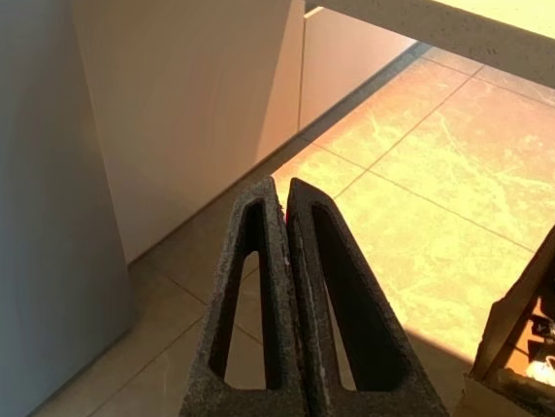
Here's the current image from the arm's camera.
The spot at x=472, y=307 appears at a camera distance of 1294 millimetres.
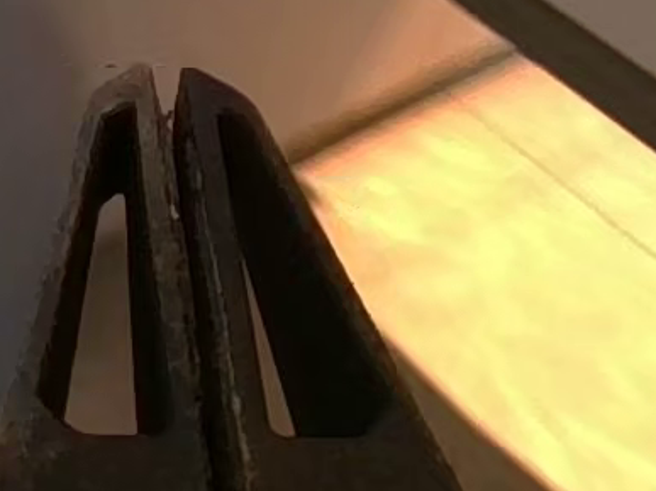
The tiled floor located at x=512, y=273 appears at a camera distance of 1388 millimetres.
